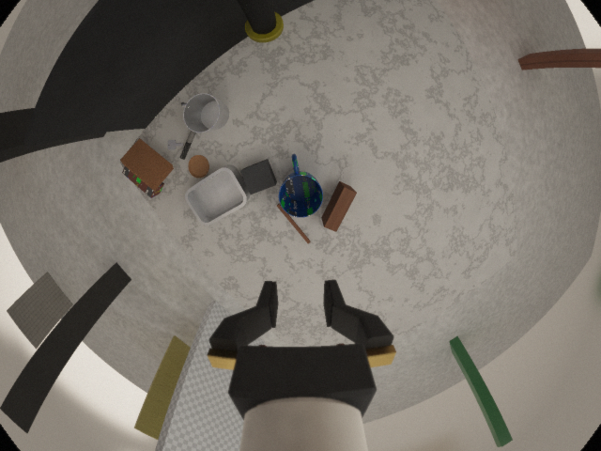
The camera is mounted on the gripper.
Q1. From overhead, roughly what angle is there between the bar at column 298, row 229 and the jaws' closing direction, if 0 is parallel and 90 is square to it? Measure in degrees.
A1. 54

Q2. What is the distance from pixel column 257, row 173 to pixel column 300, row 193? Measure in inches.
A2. 4.6

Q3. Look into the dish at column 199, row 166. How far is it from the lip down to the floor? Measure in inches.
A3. 0.3

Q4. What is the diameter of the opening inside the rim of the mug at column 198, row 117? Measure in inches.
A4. 3.2

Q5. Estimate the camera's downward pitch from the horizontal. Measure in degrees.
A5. 66

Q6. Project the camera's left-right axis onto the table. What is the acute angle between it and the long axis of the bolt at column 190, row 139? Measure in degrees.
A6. 59

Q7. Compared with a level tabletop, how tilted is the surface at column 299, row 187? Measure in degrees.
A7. 0

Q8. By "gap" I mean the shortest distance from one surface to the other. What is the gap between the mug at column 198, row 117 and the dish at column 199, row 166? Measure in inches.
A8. 2.6

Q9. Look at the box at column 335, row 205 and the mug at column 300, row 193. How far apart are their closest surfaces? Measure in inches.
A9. 1.4

